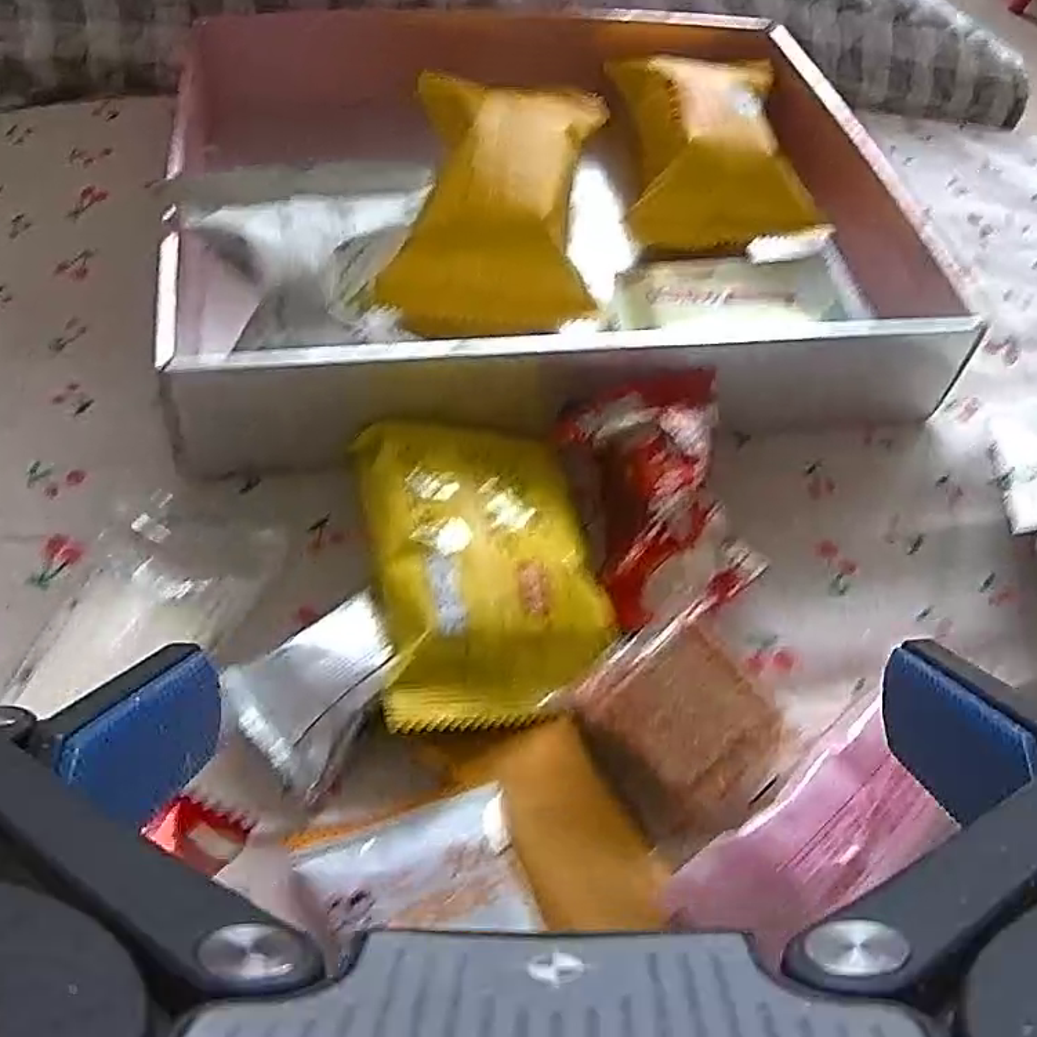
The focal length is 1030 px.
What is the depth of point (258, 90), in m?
0.399
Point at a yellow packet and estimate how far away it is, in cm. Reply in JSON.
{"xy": [483, 564], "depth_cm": 24.7}
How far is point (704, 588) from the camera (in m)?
0.271
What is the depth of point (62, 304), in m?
0.323
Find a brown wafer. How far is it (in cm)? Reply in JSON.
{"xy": [677, 722], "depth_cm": 22.9}
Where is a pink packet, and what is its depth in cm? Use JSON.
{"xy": [815, 819], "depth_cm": 21.3}
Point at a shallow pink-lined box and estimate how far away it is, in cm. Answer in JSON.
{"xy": [559, 377], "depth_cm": 28.2}
